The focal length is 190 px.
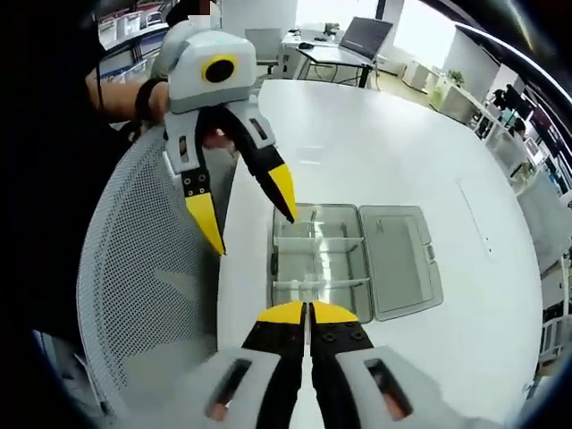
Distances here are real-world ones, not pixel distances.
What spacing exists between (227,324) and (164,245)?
135 millimetres

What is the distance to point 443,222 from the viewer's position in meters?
0.32

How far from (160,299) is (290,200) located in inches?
8.02

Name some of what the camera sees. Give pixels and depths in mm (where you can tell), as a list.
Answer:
- white table (393, 161): 394 mm
- thin clear divider (308, 291)
- dual guide fixture (322, 259): 265 mm
- white mesh chair (143, 295)

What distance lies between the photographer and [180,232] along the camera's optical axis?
8.83 inches

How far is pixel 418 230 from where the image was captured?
26.1cm

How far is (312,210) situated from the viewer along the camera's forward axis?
0.27 m

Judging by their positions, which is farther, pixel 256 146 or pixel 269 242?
pixel 269 242

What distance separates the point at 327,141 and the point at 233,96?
30.1 centimetres

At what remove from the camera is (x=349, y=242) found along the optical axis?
0.24m

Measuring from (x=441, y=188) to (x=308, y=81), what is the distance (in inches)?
23.95

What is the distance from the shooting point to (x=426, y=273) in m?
0.23

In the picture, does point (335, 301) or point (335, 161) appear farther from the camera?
point (335, 161)

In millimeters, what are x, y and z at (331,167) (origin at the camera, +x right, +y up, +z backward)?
(60, 97, -359)

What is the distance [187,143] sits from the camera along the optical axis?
0.12 m

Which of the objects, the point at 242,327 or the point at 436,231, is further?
the point at 436,231

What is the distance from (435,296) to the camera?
0.663 feet

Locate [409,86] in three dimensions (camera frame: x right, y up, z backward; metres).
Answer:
(2.449, 2.938, -2.930)
